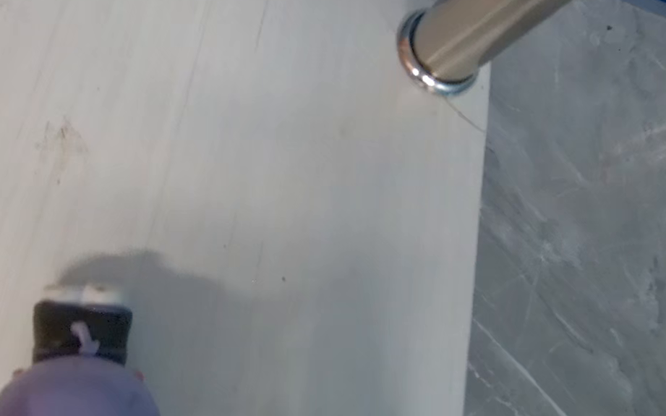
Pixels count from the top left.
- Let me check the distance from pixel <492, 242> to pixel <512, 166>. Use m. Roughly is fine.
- About 0.04 m.
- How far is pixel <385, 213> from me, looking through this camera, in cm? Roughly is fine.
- About 16 cm.
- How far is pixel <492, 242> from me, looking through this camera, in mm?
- About 262 mm.
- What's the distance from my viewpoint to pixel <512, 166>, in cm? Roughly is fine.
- About 28 cm.
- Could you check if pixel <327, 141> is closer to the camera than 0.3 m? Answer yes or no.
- Yes.
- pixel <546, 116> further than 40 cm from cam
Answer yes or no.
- No.
